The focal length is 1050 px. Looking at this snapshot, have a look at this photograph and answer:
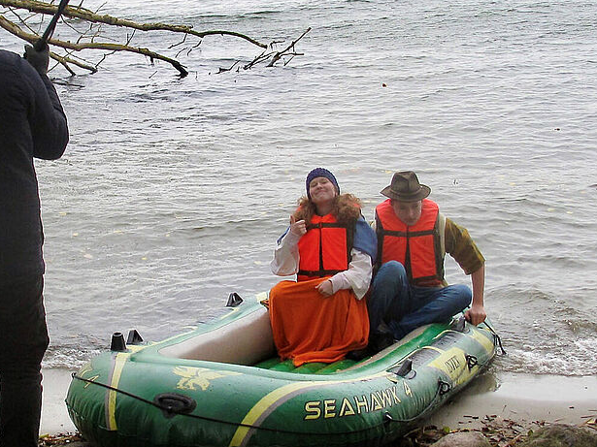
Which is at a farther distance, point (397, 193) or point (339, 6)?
point (339, 6)

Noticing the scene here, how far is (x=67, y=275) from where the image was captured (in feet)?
31.3

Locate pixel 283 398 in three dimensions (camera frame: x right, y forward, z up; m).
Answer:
(-0.07, 5.19, -0.86)

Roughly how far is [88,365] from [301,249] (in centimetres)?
144

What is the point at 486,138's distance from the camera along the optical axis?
14594mm

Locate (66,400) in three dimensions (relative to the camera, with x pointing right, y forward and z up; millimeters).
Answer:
(-1228, 5544, -940)

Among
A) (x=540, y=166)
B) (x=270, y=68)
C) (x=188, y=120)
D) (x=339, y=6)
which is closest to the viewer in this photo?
(x=540, y=166)

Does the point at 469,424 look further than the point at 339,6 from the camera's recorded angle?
No

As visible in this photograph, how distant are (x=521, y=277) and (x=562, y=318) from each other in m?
1.04

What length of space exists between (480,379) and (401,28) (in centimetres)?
1604

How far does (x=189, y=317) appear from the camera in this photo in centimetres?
861

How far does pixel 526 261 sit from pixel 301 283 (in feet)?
14.4

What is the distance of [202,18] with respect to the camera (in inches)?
905

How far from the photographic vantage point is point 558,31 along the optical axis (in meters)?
21.6

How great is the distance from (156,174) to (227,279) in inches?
157

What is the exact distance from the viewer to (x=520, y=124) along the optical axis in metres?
15.1

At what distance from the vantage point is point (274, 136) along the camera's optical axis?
14.9 meters

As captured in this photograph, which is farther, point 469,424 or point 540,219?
point 540,219

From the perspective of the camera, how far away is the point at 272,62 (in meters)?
19.2

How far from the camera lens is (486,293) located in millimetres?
9210

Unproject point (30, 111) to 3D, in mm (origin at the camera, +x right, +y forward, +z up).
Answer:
(-845, 3306, 352)

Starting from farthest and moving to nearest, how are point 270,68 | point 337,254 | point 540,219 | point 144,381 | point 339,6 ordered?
point 339,6 → point 270,68 → point 540,219 → point 337,254 → point 144,381

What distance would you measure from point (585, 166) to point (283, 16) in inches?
456
